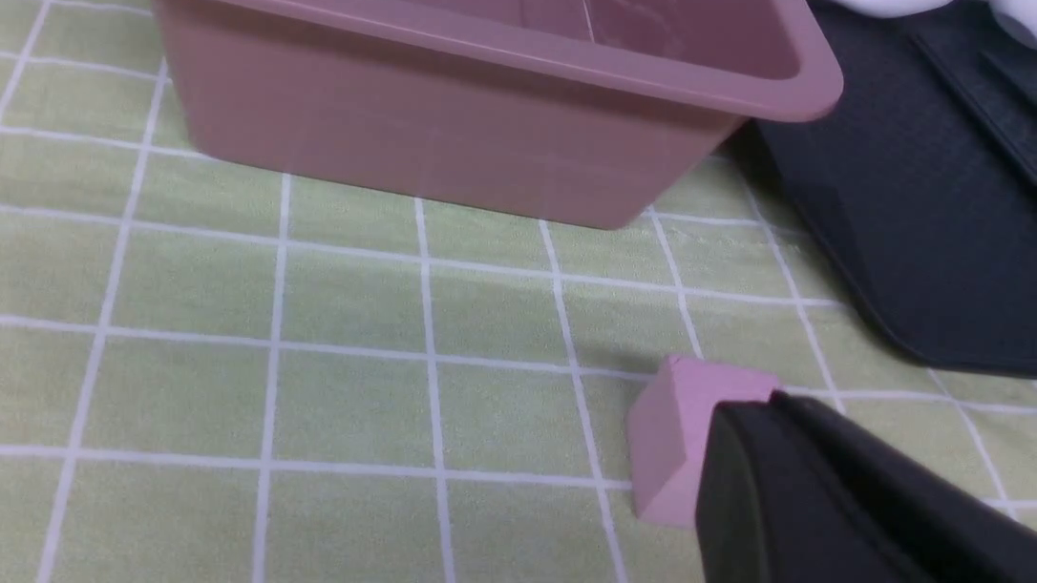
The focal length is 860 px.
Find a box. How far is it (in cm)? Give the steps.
Position in the image: (434, 116)
Endpoints: (168, 62), (836, 62)
Apparent span = 836 − 168 = 668 px
True span ≈ 20.1 cm
Distance from the camera = focal length × true span / apparent span = 860 × 20.1 / 668 = 25.9 cm
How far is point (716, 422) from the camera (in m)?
0.11
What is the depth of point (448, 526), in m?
0.23
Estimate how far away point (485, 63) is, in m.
0.24
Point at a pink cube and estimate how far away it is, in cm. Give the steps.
Position in the image: (678, 444)
Endpoints: (635, 509), (724, 363)
Apparent span = √((724 − 635)² + (509 − 363)²) = 171 px
True span ≈ 4.8 cm
Distance from the camera = focal length × true span / apparent span = 860 × 4.8 / 171 = 24.1 cm
